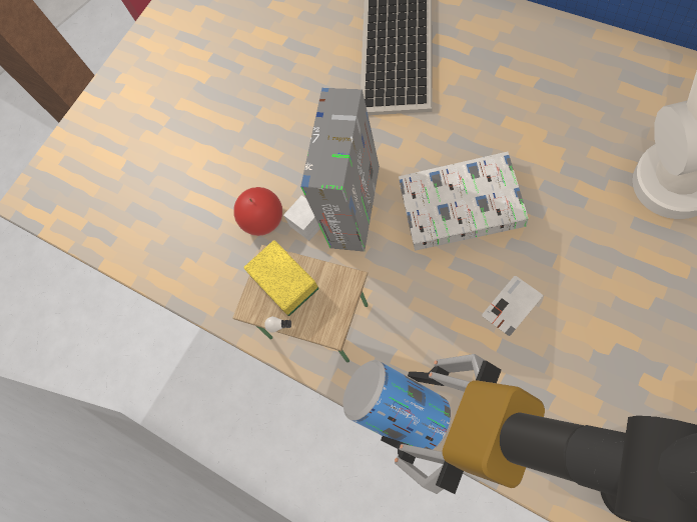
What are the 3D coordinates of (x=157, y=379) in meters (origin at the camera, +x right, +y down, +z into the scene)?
(-0.594, 0.370, 1.973)

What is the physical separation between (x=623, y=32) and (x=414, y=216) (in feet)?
1.70

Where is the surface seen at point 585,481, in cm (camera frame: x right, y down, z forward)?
(17.8, 16.6, 47.7)

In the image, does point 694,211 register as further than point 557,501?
Yes

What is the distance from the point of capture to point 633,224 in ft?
3.33

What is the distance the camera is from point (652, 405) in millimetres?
910

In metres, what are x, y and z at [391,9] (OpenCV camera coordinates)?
(0.081, -0.481, 1.227)

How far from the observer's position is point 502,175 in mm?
1048

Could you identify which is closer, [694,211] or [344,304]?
[344,304]

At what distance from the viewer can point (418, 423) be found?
2.339 feet

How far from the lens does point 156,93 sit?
1.26 metres

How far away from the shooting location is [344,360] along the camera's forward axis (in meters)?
0.99

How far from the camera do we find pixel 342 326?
885 mm

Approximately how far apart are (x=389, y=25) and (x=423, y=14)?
6.7 centimetres

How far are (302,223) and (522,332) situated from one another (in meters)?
0.39

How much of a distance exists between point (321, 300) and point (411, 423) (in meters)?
0.26

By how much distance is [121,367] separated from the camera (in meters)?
2.01

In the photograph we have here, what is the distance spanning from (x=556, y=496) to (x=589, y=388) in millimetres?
162

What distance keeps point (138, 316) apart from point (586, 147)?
4.958ft

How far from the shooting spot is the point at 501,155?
3.484 ft
